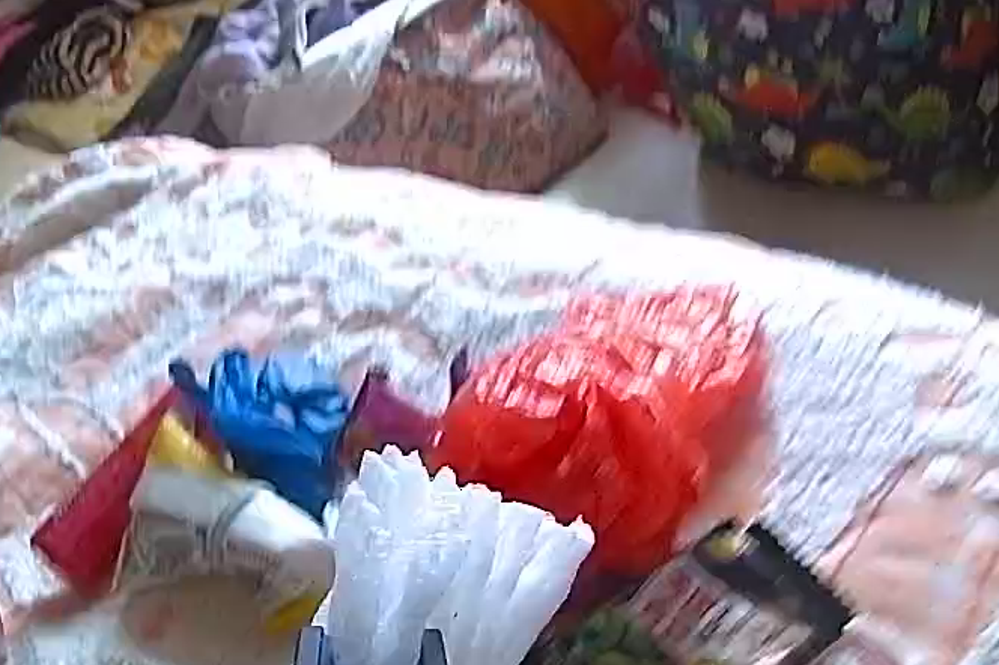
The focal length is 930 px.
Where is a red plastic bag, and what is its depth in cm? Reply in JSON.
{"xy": [596, 417], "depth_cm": 20.4}
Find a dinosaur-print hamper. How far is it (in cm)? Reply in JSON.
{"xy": [855, 50], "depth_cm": 88.3}
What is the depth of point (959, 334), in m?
0.26
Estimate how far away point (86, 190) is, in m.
0.68
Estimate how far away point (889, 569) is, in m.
0.21
